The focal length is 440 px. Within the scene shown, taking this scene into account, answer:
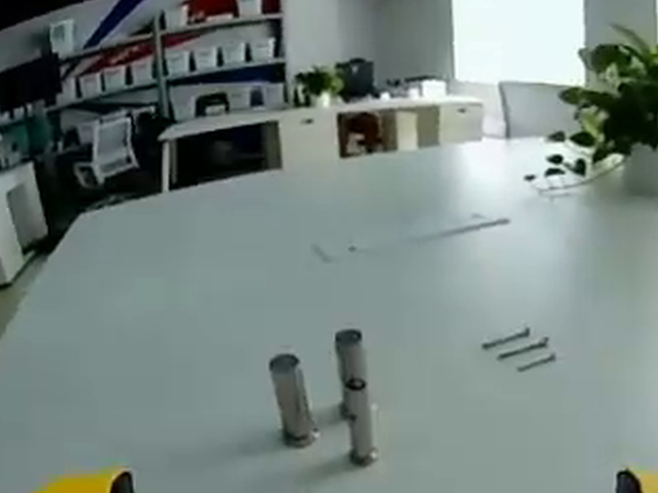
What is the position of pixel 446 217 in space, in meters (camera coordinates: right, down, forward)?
(0.182, -0.047, 0.670)

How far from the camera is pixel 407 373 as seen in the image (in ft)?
1.10

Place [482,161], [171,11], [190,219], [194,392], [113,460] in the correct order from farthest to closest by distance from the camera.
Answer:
[171,11] → [482,161] → [190,219] → [194,392] → [113,460]

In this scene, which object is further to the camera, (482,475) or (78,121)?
(78,121)

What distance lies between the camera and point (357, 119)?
3874 mm

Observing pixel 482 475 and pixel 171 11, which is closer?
pixel 482 475

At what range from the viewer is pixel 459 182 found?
86.6 centimetres

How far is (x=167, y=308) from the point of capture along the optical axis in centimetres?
47.9

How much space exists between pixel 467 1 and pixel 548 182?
12.574 ft

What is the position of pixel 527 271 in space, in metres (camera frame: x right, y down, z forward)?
(0.229, 0.026, 0.472)

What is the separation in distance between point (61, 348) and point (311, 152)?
2688mm

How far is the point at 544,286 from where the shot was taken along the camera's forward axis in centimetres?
43.7

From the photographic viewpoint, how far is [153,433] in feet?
0.96

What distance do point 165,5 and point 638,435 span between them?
5.93 m

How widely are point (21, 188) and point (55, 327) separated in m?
3.66

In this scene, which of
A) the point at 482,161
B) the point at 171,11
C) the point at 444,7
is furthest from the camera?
the point at 171,11

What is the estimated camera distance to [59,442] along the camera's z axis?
0.931 ft

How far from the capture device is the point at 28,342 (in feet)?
1.43

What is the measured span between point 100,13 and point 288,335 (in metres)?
5.82

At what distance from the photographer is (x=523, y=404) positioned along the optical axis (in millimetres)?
282

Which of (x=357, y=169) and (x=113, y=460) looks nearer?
(x=113, y=460)

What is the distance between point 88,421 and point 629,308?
521 millimetres

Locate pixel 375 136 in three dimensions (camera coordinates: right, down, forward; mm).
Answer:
(417, -1012, 3932)
